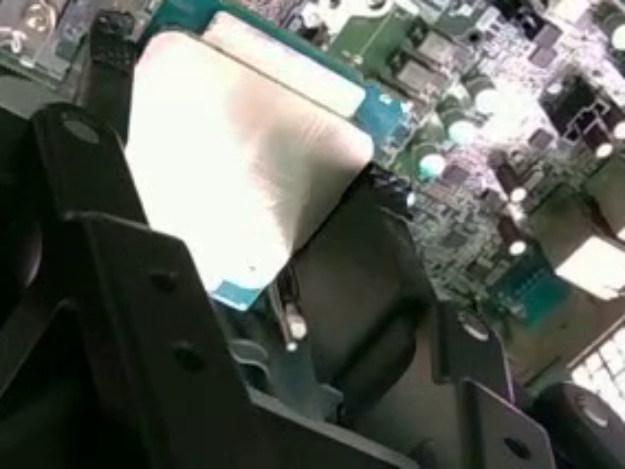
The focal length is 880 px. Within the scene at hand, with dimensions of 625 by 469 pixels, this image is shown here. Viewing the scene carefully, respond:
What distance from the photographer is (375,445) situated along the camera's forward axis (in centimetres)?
9.6

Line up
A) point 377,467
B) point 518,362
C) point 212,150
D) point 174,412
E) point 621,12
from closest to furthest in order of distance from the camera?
point 174,412
point 377,467
point 212,150
point 621,12
point 518,362

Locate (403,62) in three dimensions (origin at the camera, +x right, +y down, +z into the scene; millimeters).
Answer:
(26, -50, 260)

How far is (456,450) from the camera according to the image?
0.094m

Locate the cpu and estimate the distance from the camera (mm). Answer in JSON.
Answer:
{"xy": [236, 148], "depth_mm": 146}

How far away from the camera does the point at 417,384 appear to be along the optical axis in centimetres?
11.5

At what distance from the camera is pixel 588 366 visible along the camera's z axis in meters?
0.297

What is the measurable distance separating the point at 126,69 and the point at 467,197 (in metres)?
0.188

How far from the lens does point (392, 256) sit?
13.7cm

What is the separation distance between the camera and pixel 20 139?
0.348 feet

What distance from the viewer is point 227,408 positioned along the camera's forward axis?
0.074 metres

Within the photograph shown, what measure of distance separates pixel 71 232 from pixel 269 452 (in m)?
0.031

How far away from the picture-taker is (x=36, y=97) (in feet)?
0.382

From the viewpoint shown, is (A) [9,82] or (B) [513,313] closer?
(A) [9,82]

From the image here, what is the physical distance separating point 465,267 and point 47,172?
0.787ft

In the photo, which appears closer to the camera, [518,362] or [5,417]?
[5,417]

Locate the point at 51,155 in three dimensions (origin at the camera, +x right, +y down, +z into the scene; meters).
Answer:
(-0.030, -0.009, 0.097)
